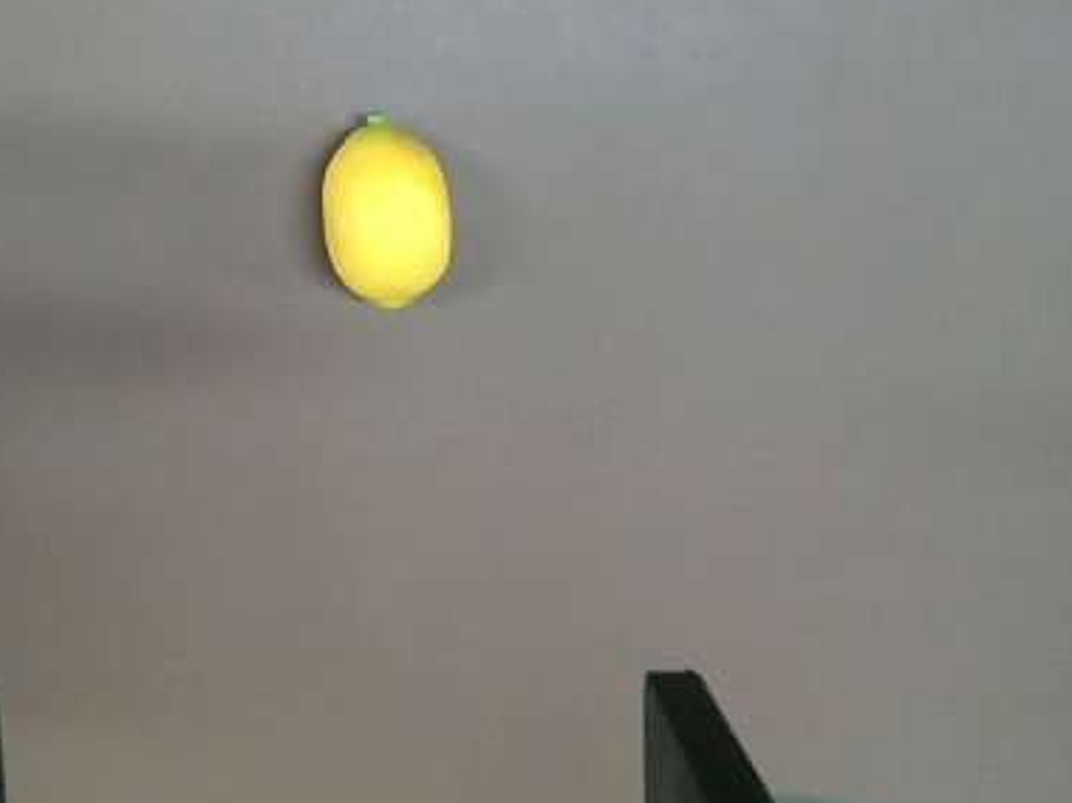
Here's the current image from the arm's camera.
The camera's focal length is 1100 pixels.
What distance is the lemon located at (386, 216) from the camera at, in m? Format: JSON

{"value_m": 0.501}

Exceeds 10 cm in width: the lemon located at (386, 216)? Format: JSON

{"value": false}

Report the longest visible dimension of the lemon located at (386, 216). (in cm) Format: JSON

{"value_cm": 9.0}

